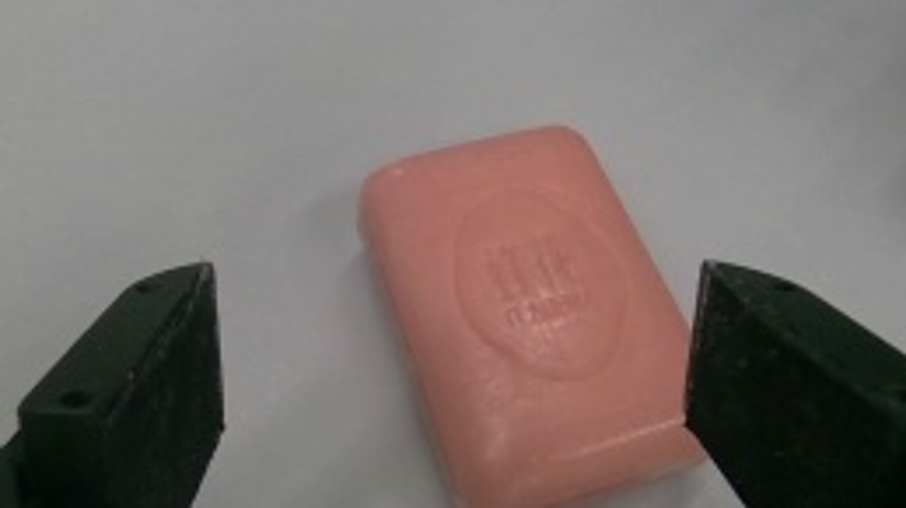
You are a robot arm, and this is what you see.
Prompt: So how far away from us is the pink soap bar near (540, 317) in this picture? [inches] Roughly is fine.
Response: Close to 6in.

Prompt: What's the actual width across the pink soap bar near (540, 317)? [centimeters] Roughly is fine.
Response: About 5cm, judging by the image.

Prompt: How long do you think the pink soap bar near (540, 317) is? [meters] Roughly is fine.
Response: Approximately 0.08m.

